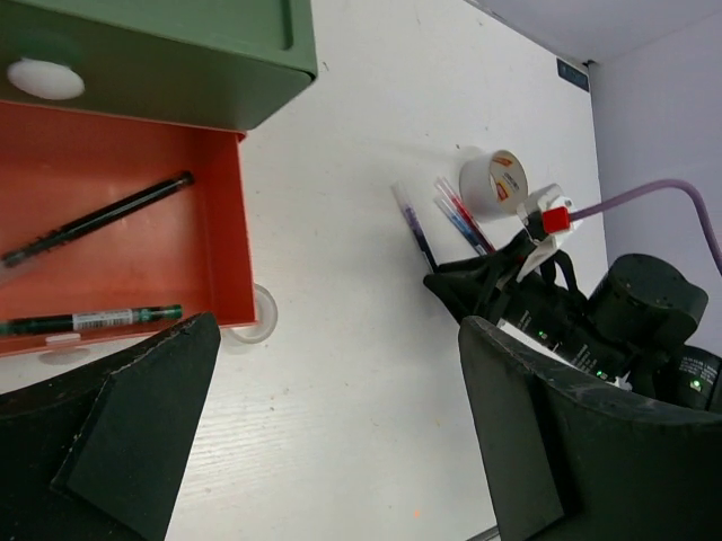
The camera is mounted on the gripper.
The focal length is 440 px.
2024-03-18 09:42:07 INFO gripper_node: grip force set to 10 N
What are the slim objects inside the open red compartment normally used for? They are normally used for writing or drawing.
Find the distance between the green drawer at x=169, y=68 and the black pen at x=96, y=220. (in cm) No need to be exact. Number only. 12
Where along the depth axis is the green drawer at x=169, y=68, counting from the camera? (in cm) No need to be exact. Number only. 16
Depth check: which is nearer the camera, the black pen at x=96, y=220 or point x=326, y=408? black pen at x=96, y=220
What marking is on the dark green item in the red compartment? It has a white label with a barcode on it.
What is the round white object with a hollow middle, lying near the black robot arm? A roll of tape
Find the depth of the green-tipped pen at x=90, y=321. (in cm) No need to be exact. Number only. 24
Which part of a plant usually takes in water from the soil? The roots usually take in water from the soil.
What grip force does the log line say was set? The grip force was set to 10 N.
